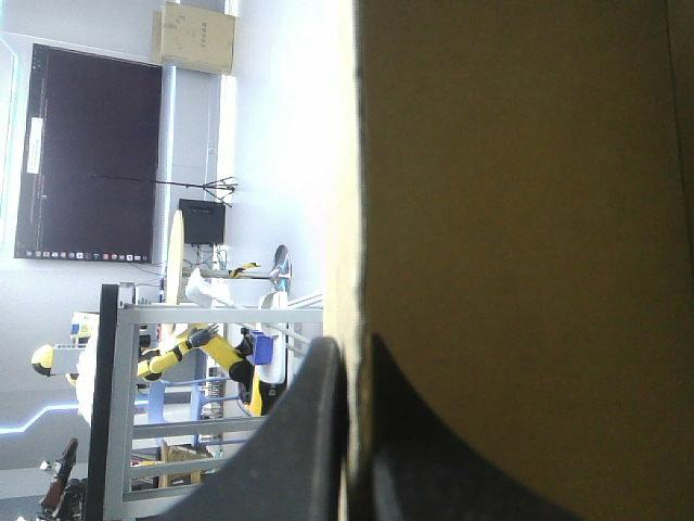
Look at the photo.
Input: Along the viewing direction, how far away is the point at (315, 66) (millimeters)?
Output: 3376mm
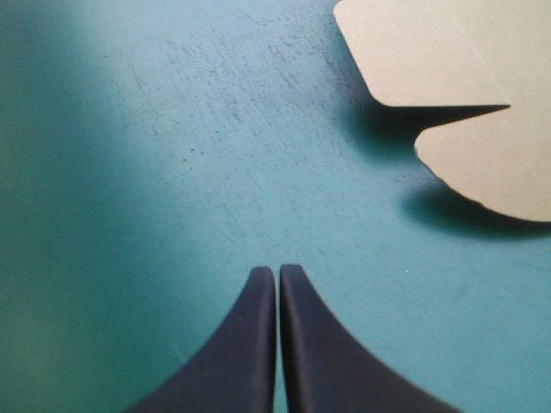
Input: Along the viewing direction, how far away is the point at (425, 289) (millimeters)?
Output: 285mm
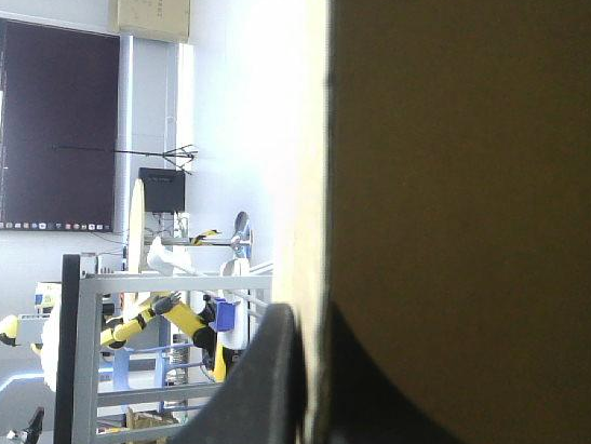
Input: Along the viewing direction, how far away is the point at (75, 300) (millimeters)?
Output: 1546mm
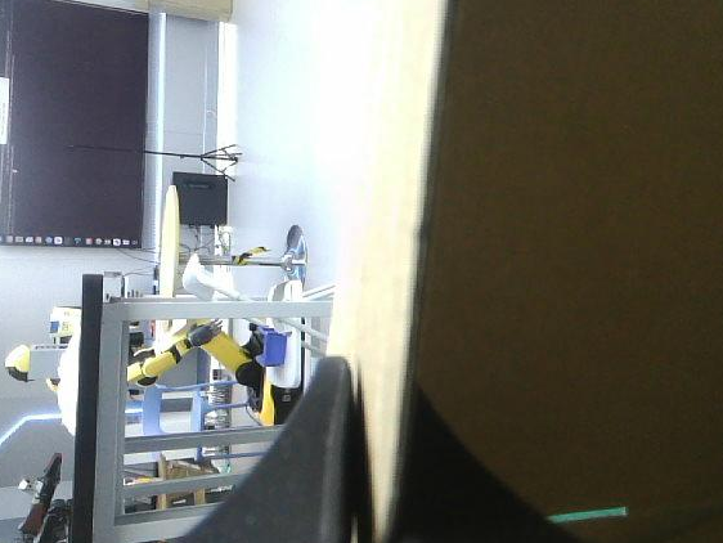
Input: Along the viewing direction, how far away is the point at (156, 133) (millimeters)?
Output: 5263mm
